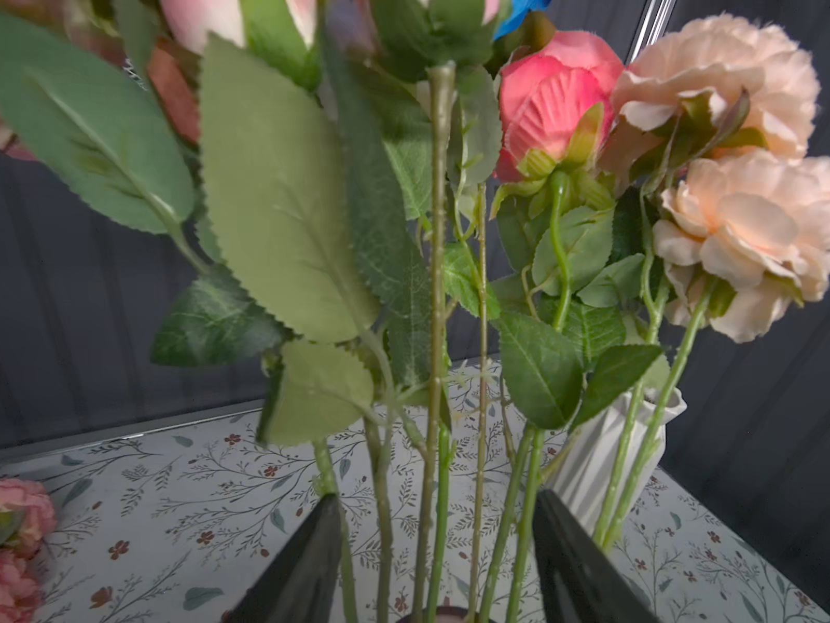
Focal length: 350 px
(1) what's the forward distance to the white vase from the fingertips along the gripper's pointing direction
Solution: 0.181 m
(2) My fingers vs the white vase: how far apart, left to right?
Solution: right 0.148 m
